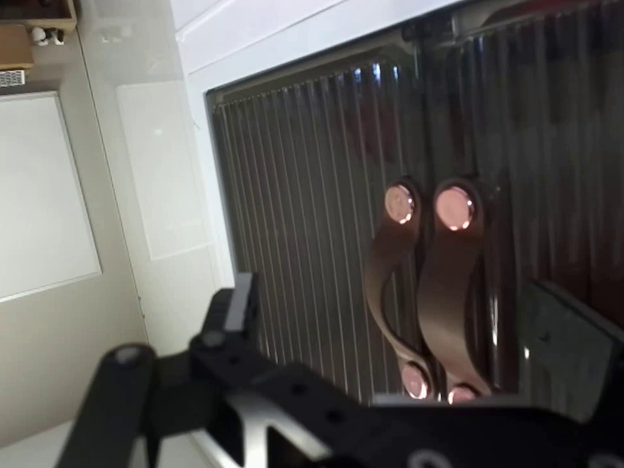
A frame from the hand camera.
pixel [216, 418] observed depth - 5 inches
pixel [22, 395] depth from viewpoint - 87 inches
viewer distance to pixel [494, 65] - 6 inches
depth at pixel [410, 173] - 7 inches
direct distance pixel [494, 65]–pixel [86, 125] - 91 inches
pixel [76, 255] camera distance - 87 inches
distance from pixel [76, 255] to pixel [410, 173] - 92 inches
